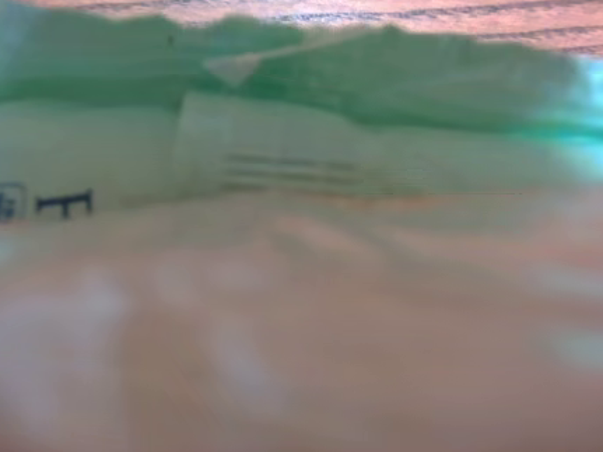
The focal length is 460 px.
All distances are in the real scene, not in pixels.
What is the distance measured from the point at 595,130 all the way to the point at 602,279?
0.059 metres

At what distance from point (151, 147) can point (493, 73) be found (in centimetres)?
12.5

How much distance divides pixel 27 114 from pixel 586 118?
20.3cm

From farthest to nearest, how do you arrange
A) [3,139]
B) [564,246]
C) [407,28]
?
[564,246] > [407,28] > [3,139]

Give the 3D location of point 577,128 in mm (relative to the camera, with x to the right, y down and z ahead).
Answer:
(103, -37, 183)

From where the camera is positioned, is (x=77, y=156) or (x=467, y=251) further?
(x=467, y=251)

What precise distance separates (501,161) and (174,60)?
0.126m

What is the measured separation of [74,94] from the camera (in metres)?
0.151

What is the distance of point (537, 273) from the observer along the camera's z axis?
7.45 inches

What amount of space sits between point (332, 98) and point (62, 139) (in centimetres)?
9.5

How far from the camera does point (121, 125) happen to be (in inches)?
5.96

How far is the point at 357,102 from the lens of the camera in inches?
6.63

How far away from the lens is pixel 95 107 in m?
0.152

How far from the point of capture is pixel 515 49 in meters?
0.170

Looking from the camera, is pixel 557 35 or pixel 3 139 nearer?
pixel 3 139

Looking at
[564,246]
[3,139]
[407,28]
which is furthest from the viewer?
[564,246]

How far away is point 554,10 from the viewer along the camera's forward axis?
0.561 ft

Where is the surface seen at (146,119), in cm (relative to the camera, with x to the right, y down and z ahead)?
(-5.4, -3.7, 15.4)

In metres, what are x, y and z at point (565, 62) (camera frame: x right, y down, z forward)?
(0.094, -0.059, 0.174)

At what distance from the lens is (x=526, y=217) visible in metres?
0.187

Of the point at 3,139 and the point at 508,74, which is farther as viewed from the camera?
the point at 508,74

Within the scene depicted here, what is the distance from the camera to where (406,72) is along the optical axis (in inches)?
6.61

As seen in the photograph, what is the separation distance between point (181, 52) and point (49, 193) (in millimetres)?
66
